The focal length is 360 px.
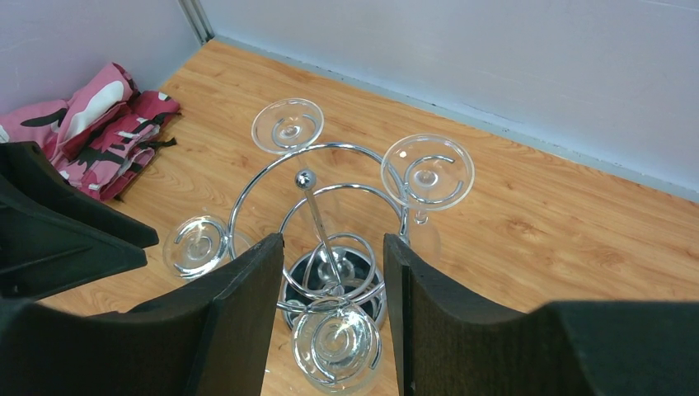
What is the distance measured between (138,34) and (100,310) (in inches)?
21.40

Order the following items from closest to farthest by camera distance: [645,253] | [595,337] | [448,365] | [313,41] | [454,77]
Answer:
1. [595,337]
2. [448,365]
3. [645,253]
4. [454,77]
5. [313,41]

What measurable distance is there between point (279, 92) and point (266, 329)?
2.106 feet

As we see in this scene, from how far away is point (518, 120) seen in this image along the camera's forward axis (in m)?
0.595

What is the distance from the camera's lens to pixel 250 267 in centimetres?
10.4

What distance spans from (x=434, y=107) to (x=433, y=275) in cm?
59.7

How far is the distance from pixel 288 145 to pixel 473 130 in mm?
401

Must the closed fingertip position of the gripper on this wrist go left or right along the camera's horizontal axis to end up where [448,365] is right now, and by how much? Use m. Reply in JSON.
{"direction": "right", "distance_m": 0.022}

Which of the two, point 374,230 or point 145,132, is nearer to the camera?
point 374,230

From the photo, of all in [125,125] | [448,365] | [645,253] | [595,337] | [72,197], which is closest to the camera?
[595,337]

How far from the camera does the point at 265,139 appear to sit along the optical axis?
333mm

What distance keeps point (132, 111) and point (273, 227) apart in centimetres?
38.0

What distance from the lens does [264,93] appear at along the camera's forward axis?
0.704 metres

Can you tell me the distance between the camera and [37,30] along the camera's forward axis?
1.883 ft

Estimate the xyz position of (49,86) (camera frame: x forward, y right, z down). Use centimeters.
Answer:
(61.8, -52.4, -19.3)

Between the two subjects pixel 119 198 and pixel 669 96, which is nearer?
pixel 669 96

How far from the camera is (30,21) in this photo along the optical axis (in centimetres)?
56.1

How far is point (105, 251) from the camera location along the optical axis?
244mm

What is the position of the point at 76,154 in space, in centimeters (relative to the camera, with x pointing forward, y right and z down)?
(60.9, -46.9, -7.2)

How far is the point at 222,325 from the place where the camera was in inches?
3.05

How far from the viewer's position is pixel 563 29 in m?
0.454

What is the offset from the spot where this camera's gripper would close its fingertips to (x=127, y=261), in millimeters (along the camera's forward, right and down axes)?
(101, -150, 27)

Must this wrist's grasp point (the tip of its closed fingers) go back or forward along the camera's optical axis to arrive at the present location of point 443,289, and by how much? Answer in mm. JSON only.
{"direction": "back", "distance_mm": 62}

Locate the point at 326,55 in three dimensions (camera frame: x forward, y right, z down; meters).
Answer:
(0.708, -0.039, -0.281)

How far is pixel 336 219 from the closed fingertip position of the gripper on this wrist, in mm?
400

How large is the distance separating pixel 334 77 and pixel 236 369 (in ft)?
2.249

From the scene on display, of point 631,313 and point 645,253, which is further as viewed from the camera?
point 645,253
